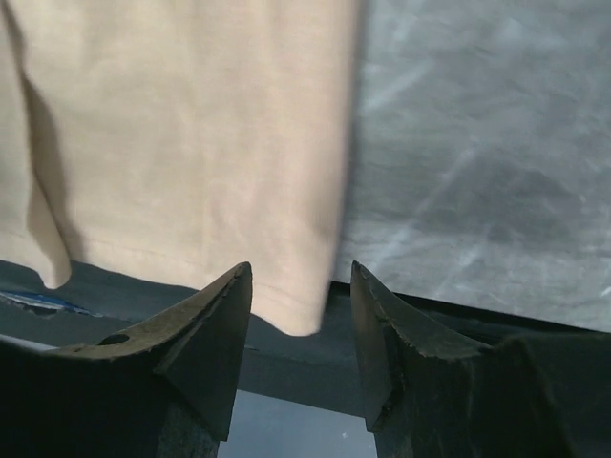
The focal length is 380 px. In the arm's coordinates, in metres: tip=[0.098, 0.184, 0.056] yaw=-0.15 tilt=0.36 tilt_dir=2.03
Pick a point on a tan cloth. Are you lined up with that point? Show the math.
Tan cloth: at (177, 128)
Going straight down, the gripper lands at: (323, 214)
Error right in the image ≈ -0.070 m
Error up in the image ≈ 0.040 m
Image right, in the arm's axes = (cos(yaw), sin(yaw)) = (cos(-0.15), sin(-0.15)) = (0.989, -0.149)
Image up, in the arm's axes = (-sin(yaw), cos(yaw)) = (0.149, 0.989)
Move = error right × image right + error up × image up = -0.070 × (0.989, -0.149) + 0.040 × (0.149, 0.989) = (-0.063, 0.050) m
New position = tip + move = (0.098, 0.184) + (-0.063, 0.050) = (0.035, 0.234) m
Length of the move = √((-0.063)² + 0.050²) = 0.080 m
Lined up (within 0.02 m)? 0.080 ≥ 0.02, so no
